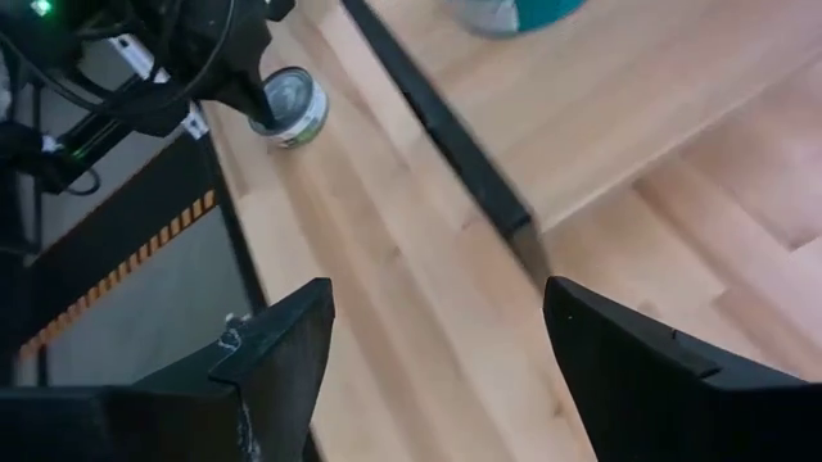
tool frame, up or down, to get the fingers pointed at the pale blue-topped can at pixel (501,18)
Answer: up
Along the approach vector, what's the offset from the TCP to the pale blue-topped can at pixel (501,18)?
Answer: 13.9 centimeters
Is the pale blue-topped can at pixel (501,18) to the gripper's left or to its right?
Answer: right
